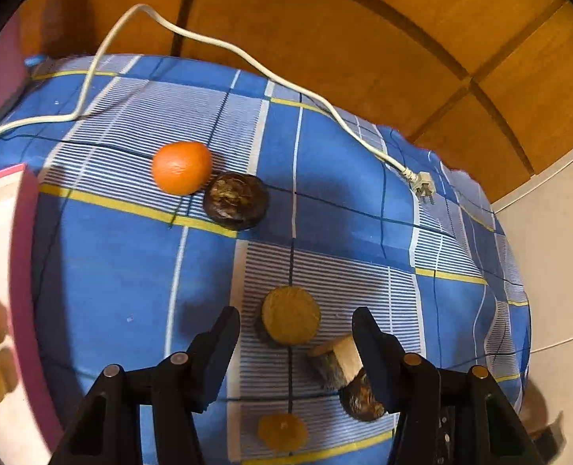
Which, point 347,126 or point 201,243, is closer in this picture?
point 201,243

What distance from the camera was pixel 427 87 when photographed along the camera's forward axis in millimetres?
264

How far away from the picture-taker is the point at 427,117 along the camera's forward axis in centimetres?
31.2

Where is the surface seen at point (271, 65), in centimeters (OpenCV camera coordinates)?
(-2.2, -21.9, 26.2)

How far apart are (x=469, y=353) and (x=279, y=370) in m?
0.26

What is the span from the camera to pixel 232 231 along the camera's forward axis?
165mm

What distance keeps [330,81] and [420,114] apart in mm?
154

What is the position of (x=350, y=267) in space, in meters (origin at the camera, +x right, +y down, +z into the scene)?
(0.052, 0.029, 0.191)

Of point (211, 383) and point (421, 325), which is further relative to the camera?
point (421, 325)

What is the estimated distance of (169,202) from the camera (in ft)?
0.50

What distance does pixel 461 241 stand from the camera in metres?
0.30

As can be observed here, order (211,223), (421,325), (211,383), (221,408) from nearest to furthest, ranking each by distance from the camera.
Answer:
(211,383) < (221,408) < (211,223) < (421,325)

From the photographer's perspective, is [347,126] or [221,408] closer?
[221,408]

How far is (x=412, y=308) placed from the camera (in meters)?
0.20

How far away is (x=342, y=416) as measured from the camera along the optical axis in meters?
0.13

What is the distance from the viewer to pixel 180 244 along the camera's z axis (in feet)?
0.48

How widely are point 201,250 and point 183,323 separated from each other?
4.8cm

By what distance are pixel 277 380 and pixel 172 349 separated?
6.7 centimetres

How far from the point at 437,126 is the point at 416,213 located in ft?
0.72

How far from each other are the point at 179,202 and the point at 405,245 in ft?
0.70

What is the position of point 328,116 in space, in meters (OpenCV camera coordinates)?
(0.046, -0.130, 0.246)

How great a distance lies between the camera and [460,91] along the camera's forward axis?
25.3cm

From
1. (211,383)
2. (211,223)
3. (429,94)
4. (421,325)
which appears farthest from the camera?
(429,94)
